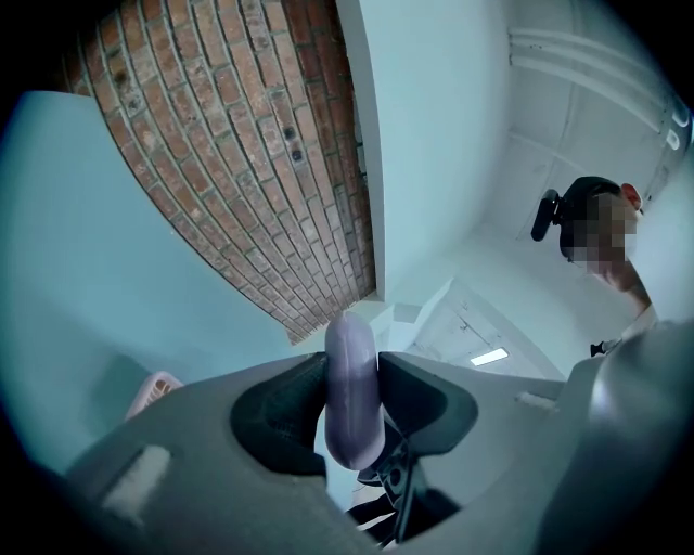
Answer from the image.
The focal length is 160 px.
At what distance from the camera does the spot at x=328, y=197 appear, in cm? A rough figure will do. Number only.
59
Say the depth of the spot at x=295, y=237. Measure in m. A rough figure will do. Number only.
0.62
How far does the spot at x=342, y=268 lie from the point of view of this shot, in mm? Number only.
904
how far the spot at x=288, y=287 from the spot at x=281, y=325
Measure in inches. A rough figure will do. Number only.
10
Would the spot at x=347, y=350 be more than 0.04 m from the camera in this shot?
Yes.
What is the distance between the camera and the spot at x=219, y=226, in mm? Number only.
425
